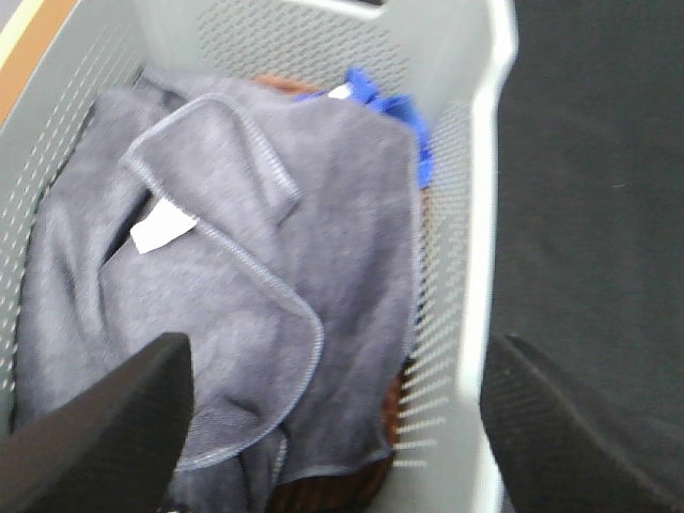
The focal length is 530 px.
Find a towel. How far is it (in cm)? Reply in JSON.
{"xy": [215, 290], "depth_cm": 33.9}
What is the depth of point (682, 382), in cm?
43.9
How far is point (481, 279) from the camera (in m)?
0.280
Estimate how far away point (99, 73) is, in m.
0.359
